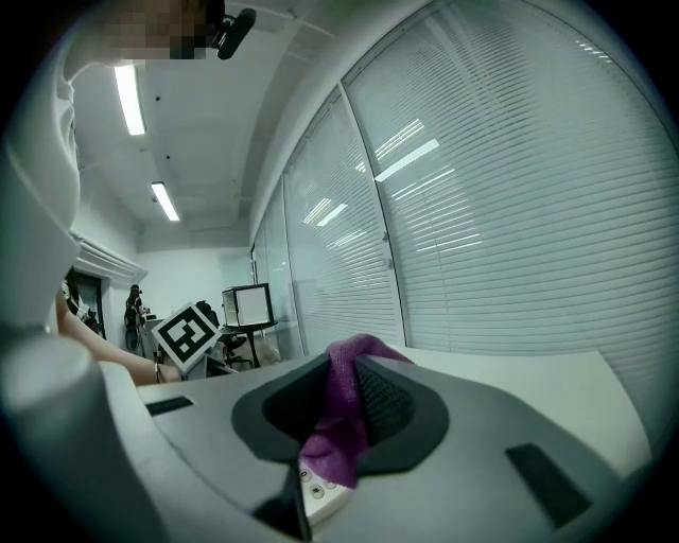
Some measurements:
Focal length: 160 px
Comparing the surface at <329, 143> and the surface at <218, 208>, the smaller distance from the camera belongs to the surface at <329, 143>.
The distance between the lens and the surface at <219, 254> is 3.48m.
From where the picture was taken, the surface at <206, 257> is about 3.28m away.
The surface at <232, 277> sits deeper in the scene than the surface at <267, 260>, by 1.34m.
From the look of it, the surface at <392, 167> is 0.55m from the camera.
The distance from the surface at <218, 208> to the surface at <206, 257> is 1.25m.
Going straight from the surface at <329, 143> to the surface at <232, 277> covers 3.94m.
